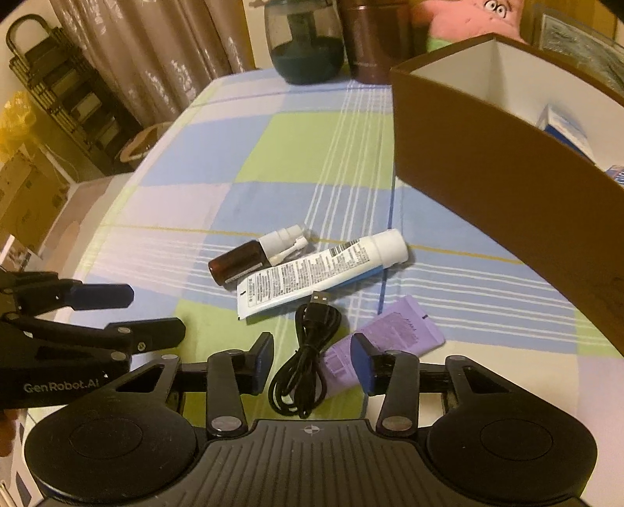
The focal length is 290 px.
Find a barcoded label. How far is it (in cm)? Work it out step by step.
Location: (343, 247)
Opposite edges: (330, 253), (358, 239)
Apparent size = √((358 - 330)² + (253 - 239)²) = 31 px
Actual size ≈ 2.4 cm
Distance = focal length · actual size / apparent size = 290 · 2.4 / 31 = 22.5 cm
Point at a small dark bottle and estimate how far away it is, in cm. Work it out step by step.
Location: (265, 252)
Opposite edges: (211, 274), (304, 236)
Apparent size = √((304 - 211)² + (274 - 236)²) = 100 px
Actual size ≈ 8.4 cm
Distance = focal length · actual size / apparent size = 290 · 8.4 / 100 = 24.4 cm
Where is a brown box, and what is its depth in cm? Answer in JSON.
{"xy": [471, 101], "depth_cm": 14.1}
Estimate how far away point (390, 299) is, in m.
0.213
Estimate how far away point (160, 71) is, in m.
1.248
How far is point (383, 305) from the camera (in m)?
0.212
